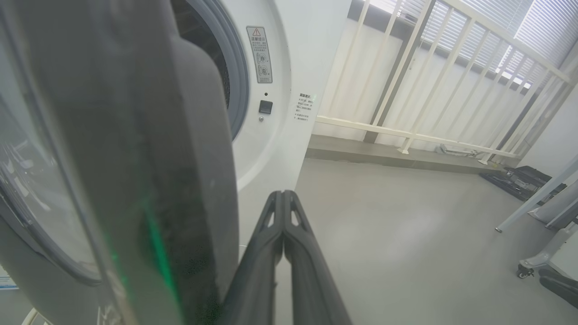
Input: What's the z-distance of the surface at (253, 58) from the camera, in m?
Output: 0.34
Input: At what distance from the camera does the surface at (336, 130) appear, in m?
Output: 1.56
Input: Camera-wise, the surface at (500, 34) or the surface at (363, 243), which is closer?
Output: surface at (363, 243)
